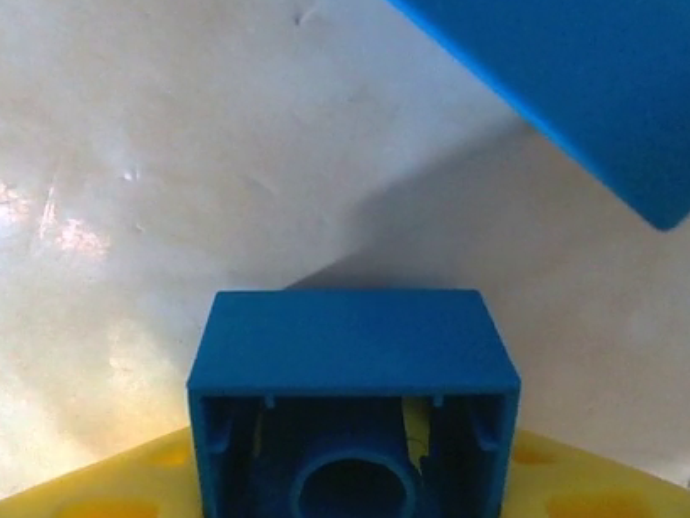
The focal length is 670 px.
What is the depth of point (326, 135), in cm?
7.8
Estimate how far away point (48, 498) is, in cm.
6.9
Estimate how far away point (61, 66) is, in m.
0.074
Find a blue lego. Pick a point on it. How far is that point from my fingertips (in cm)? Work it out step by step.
Where the fingertips would meet: pixel (337, 458), depth ≈ 9.3 cm
Blue lego: pixel (353, 412), depth ≈ 7.3 cm
Forward = object depth - fingertip depth = 7.3 - 9.3 = -2.0 cm
Right of the fingertips ≈ 0.2 cm
Down from the fingertips ≈ -1.3 cm
Total distance = sqrt(forward^2 + right^2 + down^2) = sqrt((-2.0)^2 + 0.2^2 + (-1.3)^2) = 2.4 cm
